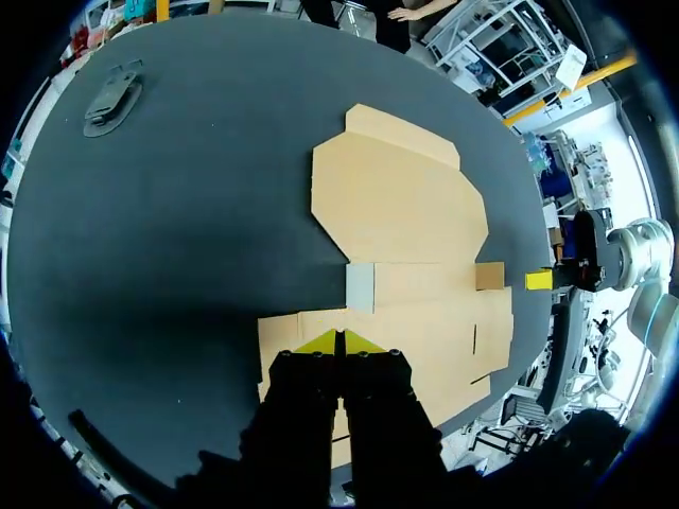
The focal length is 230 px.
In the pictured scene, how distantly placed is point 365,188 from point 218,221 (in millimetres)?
136

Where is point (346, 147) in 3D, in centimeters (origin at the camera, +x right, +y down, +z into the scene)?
(0.5, -10.1, 20.8)

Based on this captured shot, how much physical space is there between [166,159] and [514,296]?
1.727 feet

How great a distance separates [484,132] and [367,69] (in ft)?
0.974

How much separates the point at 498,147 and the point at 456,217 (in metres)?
0.313

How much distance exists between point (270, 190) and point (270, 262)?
6.0 cm

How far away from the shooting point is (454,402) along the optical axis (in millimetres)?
221

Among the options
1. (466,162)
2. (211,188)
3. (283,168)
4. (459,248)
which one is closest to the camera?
(211,188)

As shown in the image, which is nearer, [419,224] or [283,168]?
[283,168]

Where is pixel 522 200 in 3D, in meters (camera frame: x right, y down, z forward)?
(0.429, -0.113, 0.395)

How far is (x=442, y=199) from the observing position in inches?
10.03

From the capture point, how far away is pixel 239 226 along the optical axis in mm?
162

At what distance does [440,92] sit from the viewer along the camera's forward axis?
325mm

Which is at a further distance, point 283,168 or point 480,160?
point 480,160

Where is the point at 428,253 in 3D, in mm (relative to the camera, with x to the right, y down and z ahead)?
(94, 6, 231)

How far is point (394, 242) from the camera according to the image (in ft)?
0.703

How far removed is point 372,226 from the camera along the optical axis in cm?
20.7

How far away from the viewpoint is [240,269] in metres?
0.158

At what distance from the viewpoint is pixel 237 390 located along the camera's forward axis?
0.139 m

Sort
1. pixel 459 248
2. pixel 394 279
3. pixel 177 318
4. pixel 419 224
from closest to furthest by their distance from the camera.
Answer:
1. pixel 177 318
2. pixel 394 279
3. pixel 419 224
4. pixel 459 248

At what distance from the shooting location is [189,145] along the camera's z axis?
151 millimetres

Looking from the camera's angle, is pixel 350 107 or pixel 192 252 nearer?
pixel 192 252

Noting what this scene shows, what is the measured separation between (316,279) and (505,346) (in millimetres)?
315
